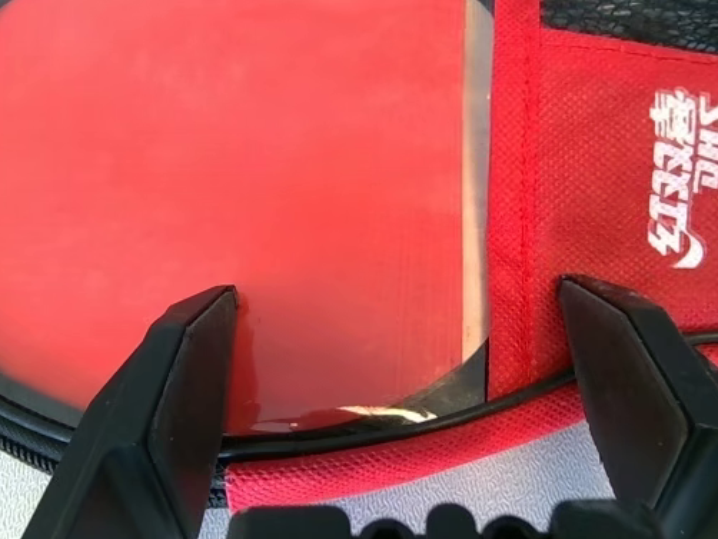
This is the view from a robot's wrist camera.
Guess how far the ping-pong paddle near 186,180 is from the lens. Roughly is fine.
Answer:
14 centimeters
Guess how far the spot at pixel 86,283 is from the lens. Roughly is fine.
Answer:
13 centimeters
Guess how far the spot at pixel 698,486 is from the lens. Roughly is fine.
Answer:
7 centimeters
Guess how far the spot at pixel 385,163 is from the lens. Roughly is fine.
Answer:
14 centimeters
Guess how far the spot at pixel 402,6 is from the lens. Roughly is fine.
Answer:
15 centimeters
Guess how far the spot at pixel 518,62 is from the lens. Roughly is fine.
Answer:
14 centimeters
